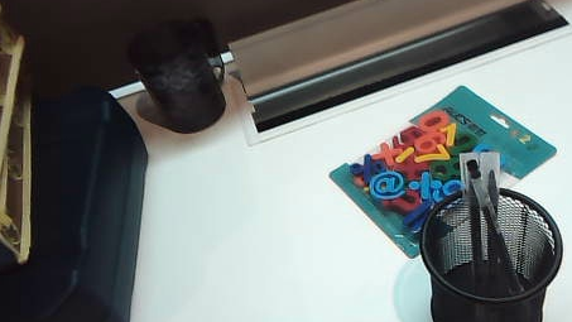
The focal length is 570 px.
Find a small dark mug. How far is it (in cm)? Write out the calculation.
Location: (178, 73)
Opposite edges: (170, 22), (187, 133)
Size in pixels = sqrt((187 - 170)^2 + (133 - 22)^2) = 112 px
True size ≈ 12.1 cm
Depth = focal length * true size / size in pixels = 570 * 12.1 / 112 = 61.6 cm
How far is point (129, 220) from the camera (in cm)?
53.6
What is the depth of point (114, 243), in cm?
49.2
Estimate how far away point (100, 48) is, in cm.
63.5
